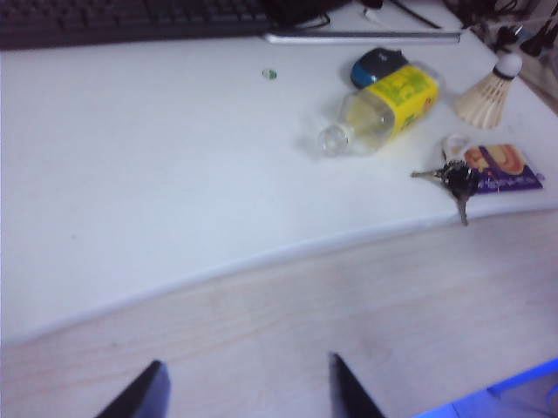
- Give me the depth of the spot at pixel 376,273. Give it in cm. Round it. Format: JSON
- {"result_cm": 41}
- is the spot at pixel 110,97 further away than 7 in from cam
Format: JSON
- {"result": true}
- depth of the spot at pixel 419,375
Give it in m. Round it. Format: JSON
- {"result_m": 0.36}
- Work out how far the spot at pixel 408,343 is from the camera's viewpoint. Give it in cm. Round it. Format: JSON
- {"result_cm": 37}
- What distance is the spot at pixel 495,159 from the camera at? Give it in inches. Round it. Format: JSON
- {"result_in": 18}
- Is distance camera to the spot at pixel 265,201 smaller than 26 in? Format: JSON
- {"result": true}
